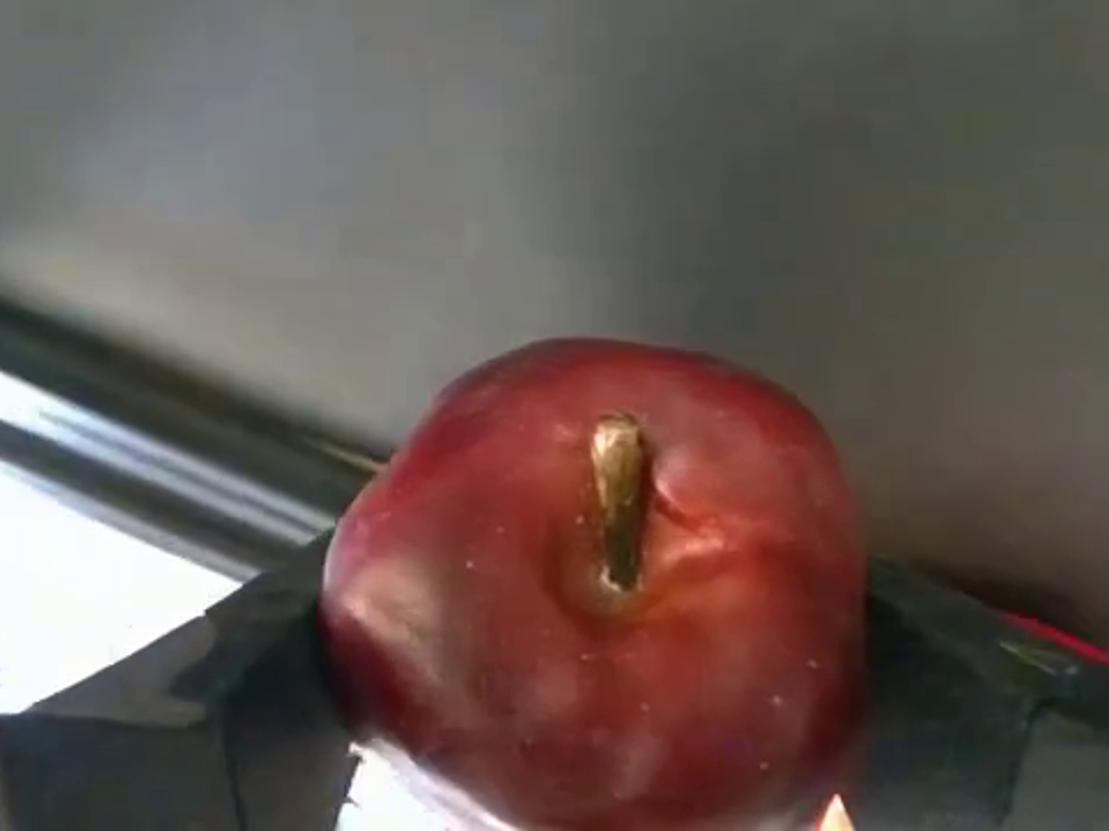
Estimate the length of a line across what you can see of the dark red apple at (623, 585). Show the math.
True span: about 5.3 cm
Opposite edges: (324, 585), (862, 585)
Span in the image = 862 - 324 = 538 px
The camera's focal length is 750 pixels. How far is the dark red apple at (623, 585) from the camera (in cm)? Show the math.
Distance = focal length * true span / span in the image = 750 * 5.3 / 538 = 7.4 cm
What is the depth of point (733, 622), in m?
0.07
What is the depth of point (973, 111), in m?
0.11
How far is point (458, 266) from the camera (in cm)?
15.6
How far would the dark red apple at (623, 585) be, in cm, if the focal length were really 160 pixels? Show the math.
Distance = focal length * true span / span in the image = 160 * 5.3 / 538 = 1.6 cm
